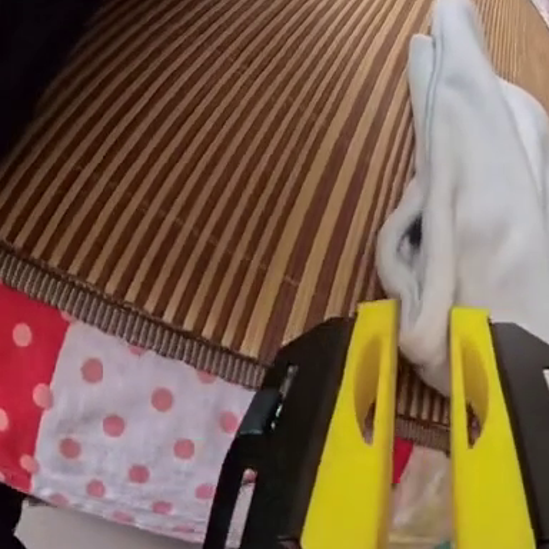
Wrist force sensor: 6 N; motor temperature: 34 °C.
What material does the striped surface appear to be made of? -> Bamboo or wooden slats
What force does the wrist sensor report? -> The wrist force sensor reports 6 N.
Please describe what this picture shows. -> A gripper with yellow fingers is positioned near a crumpled white cloth item lying on a brown striped mat, with red and white polka-dot fabric beneath the mat.
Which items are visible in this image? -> Striped mat, white cloth item, polka-dot fabric, yellow and black gripper
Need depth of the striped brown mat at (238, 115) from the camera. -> 20.4 centimetres
